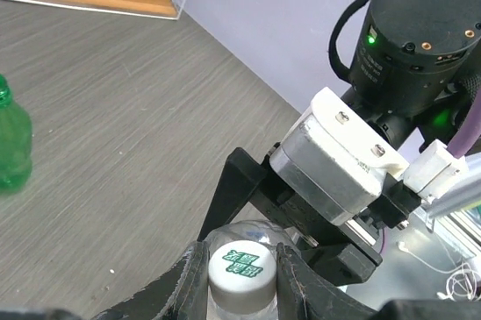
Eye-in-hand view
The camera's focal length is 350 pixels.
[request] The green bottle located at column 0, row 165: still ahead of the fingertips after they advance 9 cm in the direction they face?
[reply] Yes
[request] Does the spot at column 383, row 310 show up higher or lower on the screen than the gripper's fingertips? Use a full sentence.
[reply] The spot at column 383, row 310 is lower in the photo.
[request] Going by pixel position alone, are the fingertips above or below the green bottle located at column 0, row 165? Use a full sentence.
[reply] The fingertips appear below the green bottle located at column 0, row 165 in the image.
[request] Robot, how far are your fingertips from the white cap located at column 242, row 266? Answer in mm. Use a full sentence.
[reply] Distance from the claw tips to the white cap located at column 242, row 266 is estimated at 27 mm.
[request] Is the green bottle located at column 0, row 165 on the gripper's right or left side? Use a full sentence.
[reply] The side of the gripper that the green bottle located at column 0, row 165 is on is the left.
